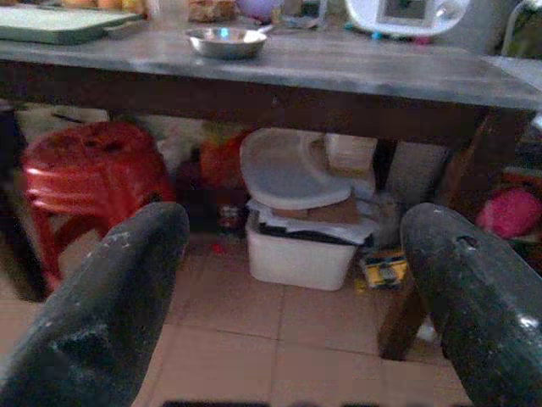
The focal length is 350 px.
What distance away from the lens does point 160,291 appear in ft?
0.26

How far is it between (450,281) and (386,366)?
89.7 centimetres

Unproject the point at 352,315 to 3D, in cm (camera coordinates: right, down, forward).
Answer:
(21.8, 31.2, 95.6)

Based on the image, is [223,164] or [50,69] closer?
[50,69]

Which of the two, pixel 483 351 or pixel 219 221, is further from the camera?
pixel 219 221

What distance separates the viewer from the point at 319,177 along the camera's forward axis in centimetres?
100.1

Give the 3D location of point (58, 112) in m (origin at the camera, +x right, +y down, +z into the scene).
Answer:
(-0.693, -0.289, 1.096)

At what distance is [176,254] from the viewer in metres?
0.09

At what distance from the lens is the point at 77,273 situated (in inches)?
2.55

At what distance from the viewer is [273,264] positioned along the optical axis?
966mm

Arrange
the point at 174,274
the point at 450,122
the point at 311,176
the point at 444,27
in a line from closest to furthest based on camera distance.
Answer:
the point at 174,274 → the point at 450,122 → the point at 444,27 → the point at 311,176

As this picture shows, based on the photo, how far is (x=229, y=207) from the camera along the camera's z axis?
1.13 meters

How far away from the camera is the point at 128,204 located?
0.75 metres

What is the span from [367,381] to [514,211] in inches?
21.91

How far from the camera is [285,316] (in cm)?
93.5

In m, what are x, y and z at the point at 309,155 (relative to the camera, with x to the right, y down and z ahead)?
(0.111, -0.148, 1.087)

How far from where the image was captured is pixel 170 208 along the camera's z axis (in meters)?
0.09

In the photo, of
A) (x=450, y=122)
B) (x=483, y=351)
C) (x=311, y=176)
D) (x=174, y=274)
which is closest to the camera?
(x=483, y=351)

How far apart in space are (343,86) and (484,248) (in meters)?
0.43

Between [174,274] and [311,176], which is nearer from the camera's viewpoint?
[174,274]

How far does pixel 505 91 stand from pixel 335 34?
43.6 cm

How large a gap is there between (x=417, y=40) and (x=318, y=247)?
53.9cm

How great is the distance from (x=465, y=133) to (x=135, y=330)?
0.55 m
